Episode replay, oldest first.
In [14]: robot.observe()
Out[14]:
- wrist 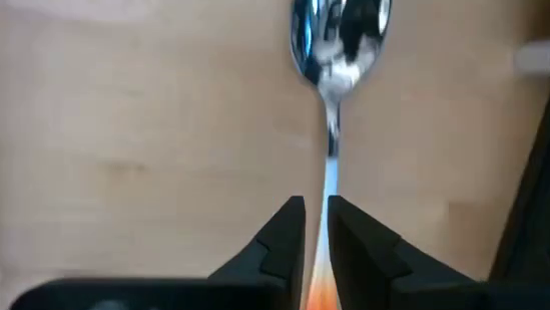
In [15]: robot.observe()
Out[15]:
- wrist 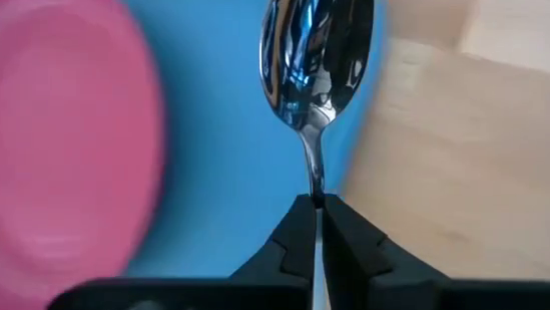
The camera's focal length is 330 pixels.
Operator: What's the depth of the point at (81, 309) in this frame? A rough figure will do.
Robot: 3 centimetres
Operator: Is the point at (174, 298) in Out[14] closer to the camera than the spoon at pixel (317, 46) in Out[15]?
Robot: yes
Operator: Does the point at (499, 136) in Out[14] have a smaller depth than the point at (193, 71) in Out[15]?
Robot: yes
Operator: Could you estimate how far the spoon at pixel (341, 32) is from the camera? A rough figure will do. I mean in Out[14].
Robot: 11 centimetres
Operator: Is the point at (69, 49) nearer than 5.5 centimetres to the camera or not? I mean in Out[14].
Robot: no
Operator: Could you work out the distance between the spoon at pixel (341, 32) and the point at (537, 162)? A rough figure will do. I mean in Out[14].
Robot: 10 centimetres
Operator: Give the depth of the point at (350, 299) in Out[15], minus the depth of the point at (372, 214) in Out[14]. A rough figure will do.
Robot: -6 centimetres
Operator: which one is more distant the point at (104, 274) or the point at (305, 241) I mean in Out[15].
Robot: the point at (104, 274)
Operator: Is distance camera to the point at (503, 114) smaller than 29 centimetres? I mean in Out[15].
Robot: yes
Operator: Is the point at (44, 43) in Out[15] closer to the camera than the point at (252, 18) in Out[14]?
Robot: no
